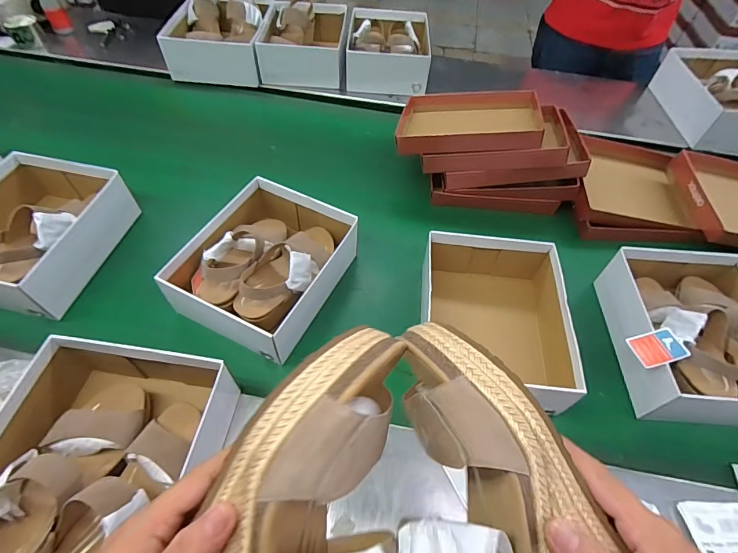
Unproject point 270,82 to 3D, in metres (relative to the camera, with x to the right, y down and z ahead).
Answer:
(-0.270, -0.537, 1.114)

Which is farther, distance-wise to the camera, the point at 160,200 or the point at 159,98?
the point at 159,98

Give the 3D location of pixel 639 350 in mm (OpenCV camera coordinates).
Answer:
(393, 108, 577)

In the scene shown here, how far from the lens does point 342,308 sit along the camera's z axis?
73.6 centimetres

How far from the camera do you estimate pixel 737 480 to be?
0.560 meters

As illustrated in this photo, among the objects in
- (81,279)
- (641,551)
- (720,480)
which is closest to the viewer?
(641,551)

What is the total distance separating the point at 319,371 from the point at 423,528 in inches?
4.32

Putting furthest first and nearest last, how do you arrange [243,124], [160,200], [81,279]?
[243,124], [160,200], [81,279]

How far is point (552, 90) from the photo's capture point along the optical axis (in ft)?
4.077

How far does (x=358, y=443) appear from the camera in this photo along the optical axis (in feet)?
0.711

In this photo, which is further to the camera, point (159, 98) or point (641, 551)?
point (159, 98)

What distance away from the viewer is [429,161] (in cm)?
80.2

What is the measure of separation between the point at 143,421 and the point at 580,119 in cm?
142.1

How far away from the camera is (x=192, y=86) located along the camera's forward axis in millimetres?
1148

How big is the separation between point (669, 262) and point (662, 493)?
386mm

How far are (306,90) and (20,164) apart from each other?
67.9 cm

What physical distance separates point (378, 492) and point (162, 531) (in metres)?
0.369

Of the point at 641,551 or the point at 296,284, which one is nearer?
the point at 641,551

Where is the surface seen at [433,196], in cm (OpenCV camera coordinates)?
(14.0, -17.3, 87.0)

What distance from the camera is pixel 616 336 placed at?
0.678 metres

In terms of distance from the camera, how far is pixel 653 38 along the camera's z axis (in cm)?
122.5

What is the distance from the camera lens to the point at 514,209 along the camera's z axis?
0.875m

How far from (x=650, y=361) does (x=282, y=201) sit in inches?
26.15
